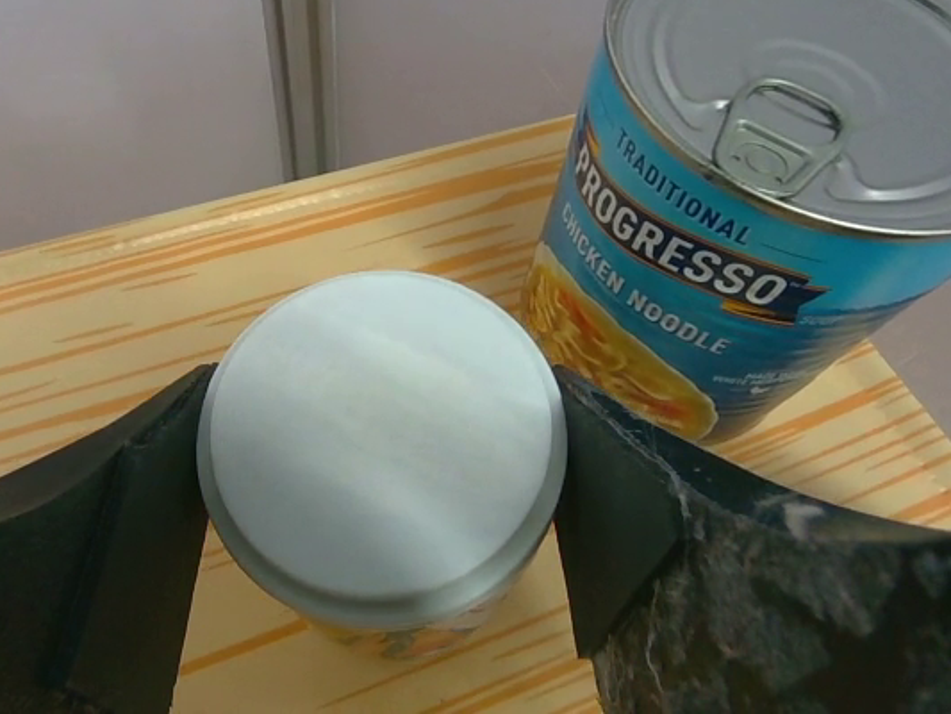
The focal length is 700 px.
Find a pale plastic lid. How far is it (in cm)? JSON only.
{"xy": [382, 441], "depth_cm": 11.9}
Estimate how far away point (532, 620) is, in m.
0.177
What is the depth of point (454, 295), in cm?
13.4
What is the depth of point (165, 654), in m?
0.110
